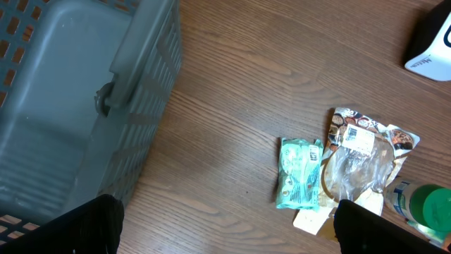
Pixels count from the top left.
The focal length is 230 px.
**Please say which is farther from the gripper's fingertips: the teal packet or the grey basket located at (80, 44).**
grey basket

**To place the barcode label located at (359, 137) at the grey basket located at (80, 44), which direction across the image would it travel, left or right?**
left

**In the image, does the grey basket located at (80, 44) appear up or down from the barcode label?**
up

